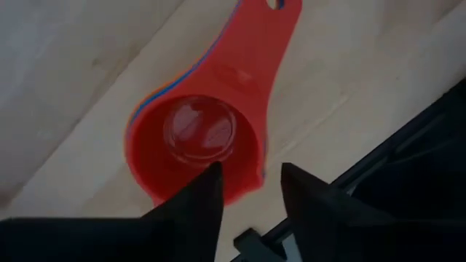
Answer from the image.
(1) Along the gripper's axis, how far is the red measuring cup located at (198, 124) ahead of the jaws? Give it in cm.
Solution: 4.5 cm
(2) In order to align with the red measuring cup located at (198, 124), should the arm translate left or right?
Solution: Left
